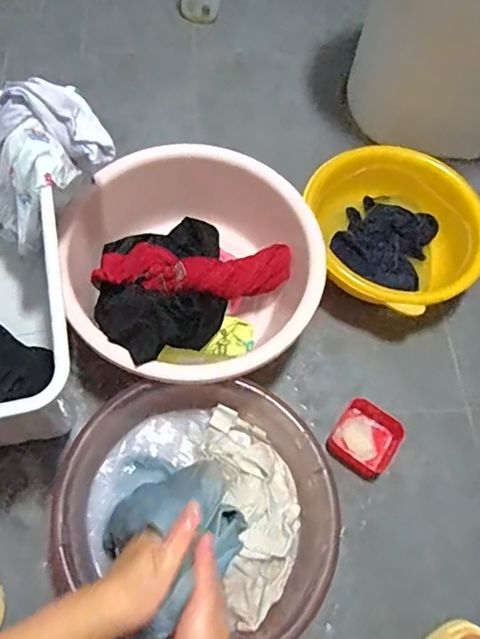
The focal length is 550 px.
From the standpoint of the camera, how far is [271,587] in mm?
702

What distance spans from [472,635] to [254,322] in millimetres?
503

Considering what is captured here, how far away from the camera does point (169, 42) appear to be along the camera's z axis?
1181 millimetres

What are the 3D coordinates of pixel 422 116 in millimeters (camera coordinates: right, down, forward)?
(363, -406, 1095)

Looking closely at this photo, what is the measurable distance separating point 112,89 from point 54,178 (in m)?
0.57

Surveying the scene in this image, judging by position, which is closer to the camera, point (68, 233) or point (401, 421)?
point (68, 233)

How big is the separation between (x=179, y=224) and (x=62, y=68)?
0.54m

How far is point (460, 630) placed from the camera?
29.15 inches

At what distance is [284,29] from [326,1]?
0.12m

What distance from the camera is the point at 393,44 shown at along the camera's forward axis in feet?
3.35

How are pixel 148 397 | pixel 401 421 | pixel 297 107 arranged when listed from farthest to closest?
1. pixel 297 107
2. pixel 401 421
3. pixel 148 397

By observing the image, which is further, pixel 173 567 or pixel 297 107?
pixel 297 107

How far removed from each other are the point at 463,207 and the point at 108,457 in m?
0.69

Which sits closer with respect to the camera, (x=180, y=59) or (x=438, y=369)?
(x=438, y=369)

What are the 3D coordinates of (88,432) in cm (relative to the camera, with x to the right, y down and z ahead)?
(-19.5, 14.5, 69.8)

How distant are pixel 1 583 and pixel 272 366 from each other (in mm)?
489

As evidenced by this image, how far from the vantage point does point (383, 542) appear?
0.79 metres

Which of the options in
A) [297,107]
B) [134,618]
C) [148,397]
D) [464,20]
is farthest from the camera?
[297,107]

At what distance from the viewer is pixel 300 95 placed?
1.17m

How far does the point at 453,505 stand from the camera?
811 mm

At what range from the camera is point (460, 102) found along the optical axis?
1053mm

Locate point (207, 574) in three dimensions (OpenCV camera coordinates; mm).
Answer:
(-27, 200, 442)

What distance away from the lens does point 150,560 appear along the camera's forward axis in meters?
0.43
